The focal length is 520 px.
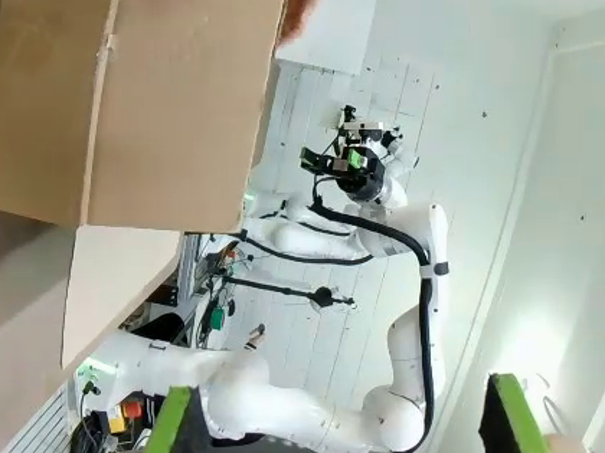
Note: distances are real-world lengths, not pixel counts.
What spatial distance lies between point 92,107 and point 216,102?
3.43 inches

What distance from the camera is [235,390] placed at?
3.098ft

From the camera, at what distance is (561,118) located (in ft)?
8.469

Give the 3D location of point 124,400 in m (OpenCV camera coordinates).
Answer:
(-0.400, 0.390, 1.083)

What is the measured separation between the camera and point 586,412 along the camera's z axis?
6.273 ft

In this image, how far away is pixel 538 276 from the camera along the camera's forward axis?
8.556 feet

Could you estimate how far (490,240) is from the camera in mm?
3081

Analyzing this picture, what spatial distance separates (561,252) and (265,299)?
1.836m

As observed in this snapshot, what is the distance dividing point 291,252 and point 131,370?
1080 mm

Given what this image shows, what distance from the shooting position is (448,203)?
3.076 m

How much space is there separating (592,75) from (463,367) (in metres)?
2.015

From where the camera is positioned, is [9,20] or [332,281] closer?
[9,20]

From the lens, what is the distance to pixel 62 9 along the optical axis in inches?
12.50

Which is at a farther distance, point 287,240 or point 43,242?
point 287,240

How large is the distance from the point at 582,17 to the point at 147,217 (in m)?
2.850

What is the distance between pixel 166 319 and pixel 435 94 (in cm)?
196.0

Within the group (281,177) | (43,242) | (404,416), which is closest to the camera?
(43,242)

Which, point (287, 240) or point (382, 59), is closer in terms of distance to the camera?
point (287, 240)

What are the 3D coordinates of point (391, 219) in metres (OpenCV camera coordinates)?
(0.178, -0.015, 1.039)

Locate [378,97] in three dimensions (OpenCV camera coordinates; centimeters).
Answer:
(44.6, -76.6, 300.0)

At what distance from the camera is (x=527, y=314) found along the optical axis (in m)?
2.645

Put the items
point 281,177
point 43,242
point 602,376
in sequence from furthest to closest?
point 281,177
point 602,376
point 43,242

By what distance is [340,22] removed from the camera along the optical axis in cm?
207.0
